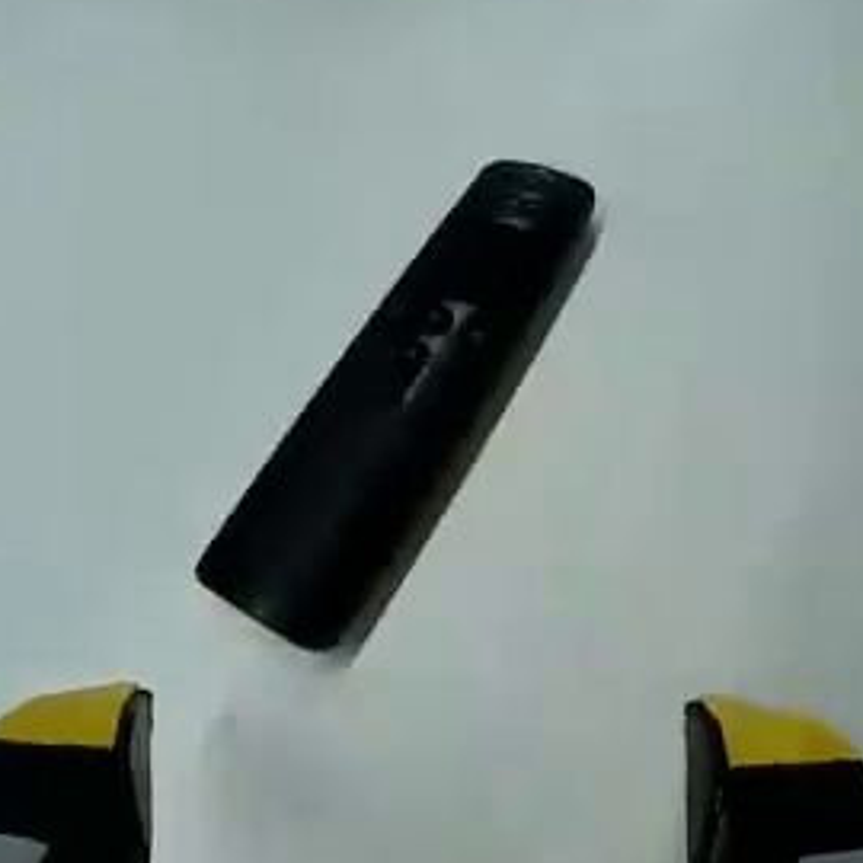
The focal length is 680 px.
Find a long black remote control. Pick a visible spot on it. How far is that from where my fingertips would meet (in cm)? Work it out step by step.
Where the fingertips would meet: at (412, 623), depth ≈ 12.4 cm
Long black remote control: at (308, 548), depth ≈ 14.4 cm
Ahead = object depth − fingertip depth = 14.4 − 12.4 = 2.0 cm
Right of the fingertips ≈ -2.3 cm
Down from the fingertips ≈ -1.0 cm
Total distance = √(ahead² + right² + down²) = √(2.0² + (-2.3)² + (-1.0)²) = 3.2 cm
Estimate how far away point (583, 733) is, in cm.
12.5
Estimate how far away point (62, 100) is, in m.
0.302
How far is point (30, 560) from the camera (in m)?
0.160
